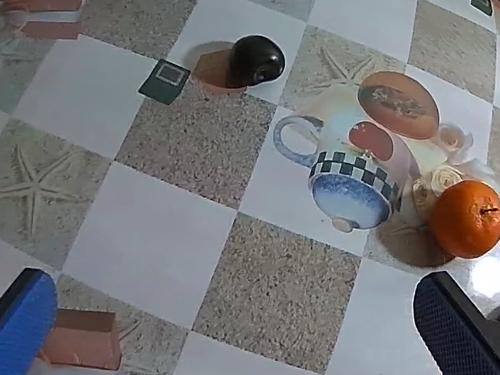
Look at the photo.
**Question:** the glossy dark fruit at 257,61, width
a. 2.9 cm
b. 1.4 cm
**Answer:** a

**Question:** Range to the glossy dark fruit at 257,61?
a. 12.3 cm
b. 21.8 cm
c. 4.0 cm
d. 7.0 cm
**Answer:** b

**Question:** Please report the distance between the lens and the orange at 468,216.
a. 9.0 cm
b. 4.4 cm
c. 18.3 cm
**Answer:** c

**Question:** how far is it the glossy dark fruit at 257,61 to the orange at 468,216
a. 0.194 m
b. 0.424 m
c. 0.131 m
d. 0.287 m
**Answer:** c

